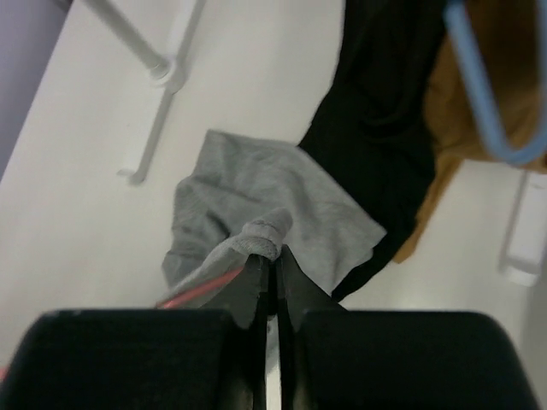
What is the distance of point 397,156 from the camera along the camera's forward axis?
349 millimetres

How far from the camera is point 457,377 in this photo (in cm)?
3.0

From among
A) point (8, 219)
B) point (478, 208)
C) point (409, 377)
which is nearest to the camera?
point (409, 377)

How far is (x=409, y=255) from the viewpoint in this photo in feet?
1.191

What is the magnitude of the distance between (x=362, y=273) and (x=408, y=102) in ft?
0.654

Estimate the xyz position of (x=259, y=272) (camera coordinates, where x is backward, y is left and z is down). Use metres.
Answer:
(-0.108, 0.006, 0.020)

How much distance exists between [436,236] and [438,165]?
0.256 ft

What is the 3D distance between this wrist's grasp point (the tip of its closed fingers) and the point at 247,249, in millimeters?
18

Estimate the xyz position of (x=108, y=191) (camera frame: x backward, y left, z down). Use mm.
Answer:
(-519, 262, -26)

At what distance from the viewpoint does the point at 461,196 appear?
0.366 m

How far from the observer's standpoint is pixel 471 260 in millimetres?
348

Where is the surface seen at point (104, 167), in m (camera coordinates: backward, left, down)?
(-0.533, 0.276, -0.066)

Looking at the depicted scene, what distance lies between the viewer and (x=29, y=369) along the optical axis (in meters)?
0.031

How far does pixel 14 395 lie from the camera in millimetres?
30

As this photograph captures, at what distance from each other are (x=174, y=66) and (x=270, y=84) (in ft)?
0.504

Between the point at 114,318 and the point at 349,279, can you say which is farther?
the point at 349,279

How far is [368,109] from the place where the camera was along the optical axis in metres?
0.345

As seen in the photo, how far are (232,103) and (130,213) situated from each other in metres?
0.222

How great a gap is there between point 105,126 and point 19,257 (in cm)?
25.6

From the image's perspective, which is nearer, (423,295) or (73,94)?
(423,295)

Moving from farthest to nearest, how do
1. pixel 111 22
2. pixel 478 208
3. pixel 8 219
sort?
pixel 8 219, pixel 111 22, pixel 478 208

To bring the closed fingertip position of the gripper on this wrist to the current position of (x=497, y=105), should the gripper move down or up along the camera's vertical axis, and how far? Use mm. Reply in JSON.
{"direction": "up", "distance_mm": 87}

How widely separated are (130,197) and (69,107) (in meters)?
0.243

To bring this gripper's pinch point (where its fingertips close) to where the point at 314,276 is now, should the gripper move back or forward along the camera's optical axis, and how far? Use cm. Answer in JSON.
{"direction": "forward", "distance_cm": 20.5}

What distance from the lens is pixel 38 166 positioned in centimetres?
58.3

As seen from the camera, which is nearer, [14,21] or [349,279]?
[349,279]

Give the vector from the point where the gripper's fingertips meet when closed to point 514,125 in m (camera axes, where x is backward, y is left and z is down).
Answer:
(-0.065, -0.155, -0.073)
